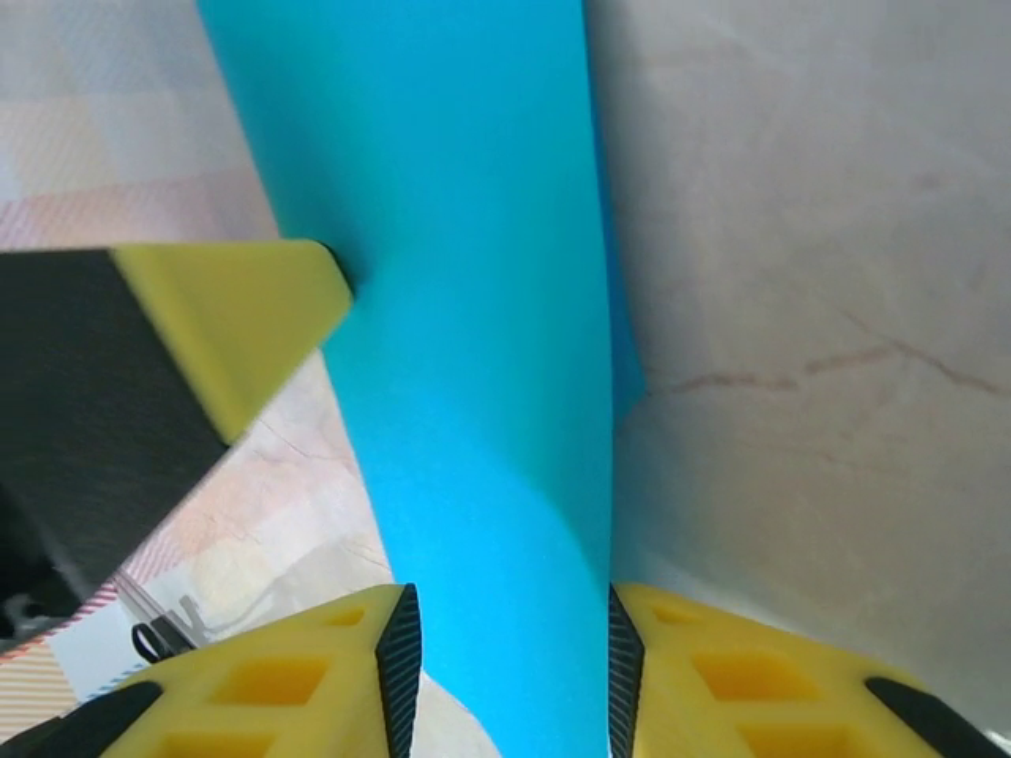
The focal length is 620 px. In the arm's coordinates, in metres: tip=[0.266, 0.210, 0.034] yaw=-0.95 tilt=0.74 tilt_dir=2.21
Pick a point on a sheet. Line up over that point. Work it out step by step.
Sheet: at (458, 316)
Where the gripper would land: (596, 537)
Offset right in the picture ≈ -0.031 m
Offset up in the picture ≈ 0.033 m
Picture right, in the arm's axes = (cos(yaw), sin(yaw)) = (cos(-0.95), sin(-0.95)) = (0.582, -0.813)
Picture up, in the arm's axes = (-sin(yaw), cos(yaw)) = (0.813, 0.582)
Move = offset right × picture right + offset up × picture up = -0.031 × (0.582, -0.813) + 0.033 × (0.813, 0.582) = (0.009, 0.044) m
Target = tip + move = (0.266, 0.210) + (0.009, 0.044) = (0.275, 0.254) m
Distance to move = √(0.009² + 0.044²) = 0.045 m
Lined up before moving (within 0.02 m)? 0.045 ≥ 0.02, so no
